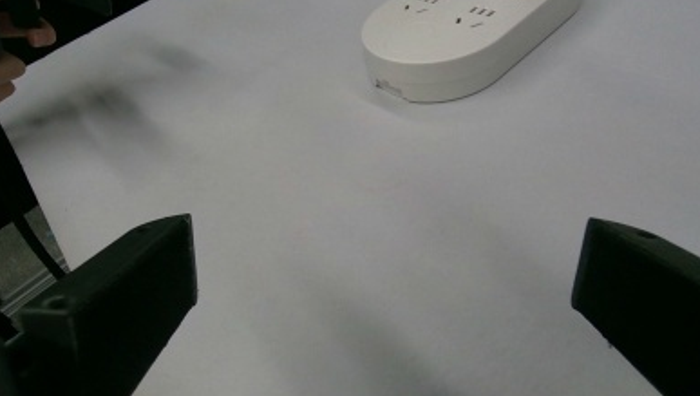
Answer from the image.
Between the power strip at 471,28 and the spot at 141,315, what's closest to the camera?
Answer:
The spot at 141,315
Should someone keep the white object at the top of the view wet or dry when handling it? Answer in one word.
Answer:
Dry
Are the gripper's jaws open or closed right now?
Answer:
The gripper is open, with its two jaws spread wide apart.
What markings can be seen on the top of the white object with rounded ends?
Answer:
Its top has groups of small dark slots.
